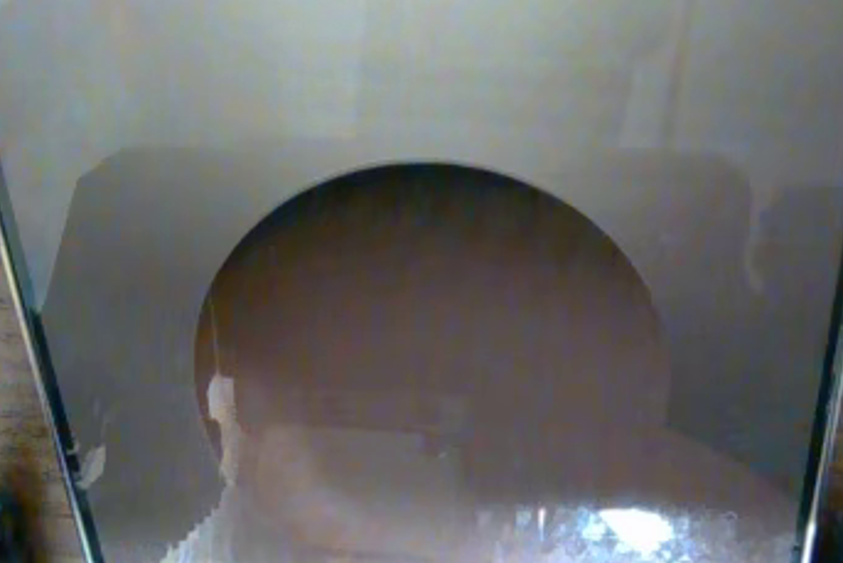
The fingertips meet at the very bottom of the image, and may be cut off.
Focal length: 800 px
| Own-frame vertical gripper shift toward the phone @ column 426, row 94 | up |
